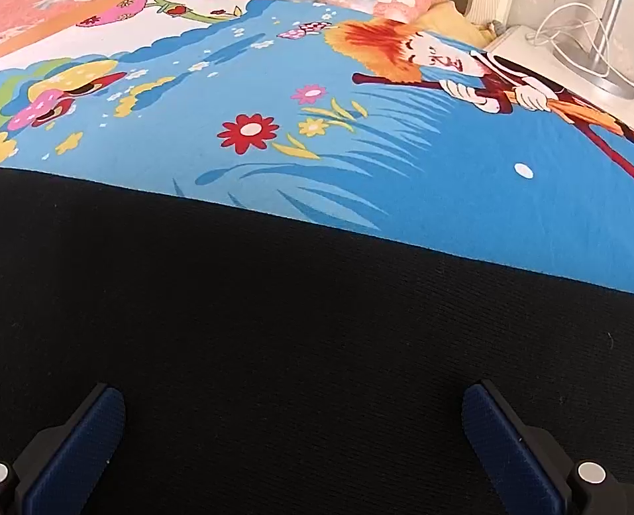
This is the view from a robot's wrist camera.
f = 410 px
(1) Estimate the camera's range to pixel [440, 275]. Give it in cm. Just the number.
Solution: 13.4
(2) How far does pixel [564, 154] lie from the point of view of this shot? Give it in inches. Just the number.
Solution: 9.1
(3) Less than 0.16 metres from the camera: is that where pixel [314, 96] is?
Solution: Nope
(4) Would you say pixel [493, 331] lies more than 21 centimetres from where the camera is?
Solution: Nope
